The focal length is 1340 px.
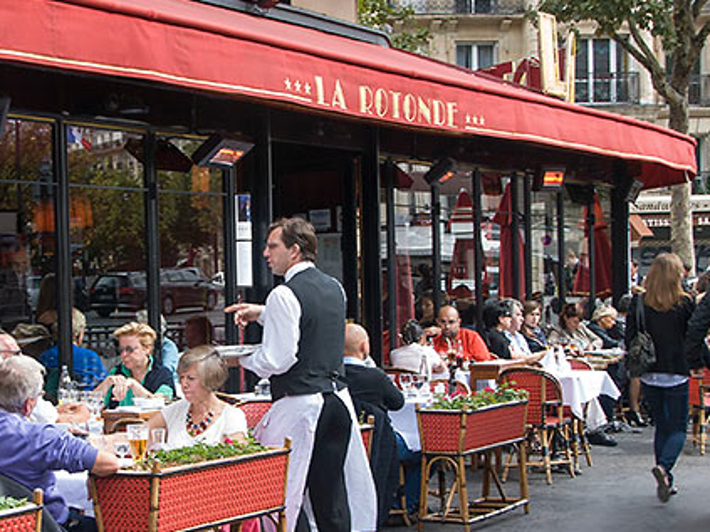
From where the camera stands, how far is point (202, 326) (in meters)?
11.5

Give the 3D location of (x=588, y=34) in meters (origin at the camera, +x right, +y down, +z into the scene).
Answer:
(7.13, -7.11, 42.34)

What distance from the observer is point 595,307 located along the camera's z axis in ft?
60.4

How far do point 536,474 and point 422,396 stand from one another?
253cm

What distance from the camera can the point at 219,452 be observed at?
229 inches

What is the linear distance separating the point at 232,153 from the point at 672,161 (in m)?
6.45

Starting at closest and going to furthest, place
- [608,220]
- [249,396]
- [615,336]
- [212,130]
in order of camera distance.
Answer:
[249,396]
[212,130]
[615,336]
[608,220]

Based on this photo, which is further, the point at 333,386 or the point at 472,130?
the point at 472,130

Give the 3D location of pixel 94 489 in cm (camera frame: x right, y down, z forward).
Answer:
(-107, 92, 545)

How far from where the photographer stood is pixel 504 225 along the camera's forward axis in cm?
1711

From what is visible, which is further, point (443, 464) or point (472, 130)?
point (472, 130)

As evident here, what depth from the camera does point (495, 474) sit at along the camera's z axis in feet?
32.1

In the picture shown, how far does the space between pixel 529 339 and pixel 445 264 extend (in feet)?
6.52

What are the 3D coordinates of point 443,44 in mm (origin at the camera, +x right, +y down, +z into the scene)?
(2841, -7138, 44031)

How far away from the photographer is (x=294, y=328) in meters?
6.65

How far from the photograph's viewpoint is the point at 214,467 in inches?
223

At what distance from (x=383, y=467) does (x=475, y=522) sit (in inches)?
40.6

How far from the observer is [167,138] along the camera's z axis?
429 inches

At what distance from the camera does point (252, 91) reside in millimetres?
8809

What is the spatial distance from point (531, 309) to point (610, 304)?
4.64 m

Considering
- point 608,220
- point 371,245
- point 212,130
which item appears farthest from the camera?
point 608,220

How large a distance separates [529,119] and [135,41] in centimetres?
539
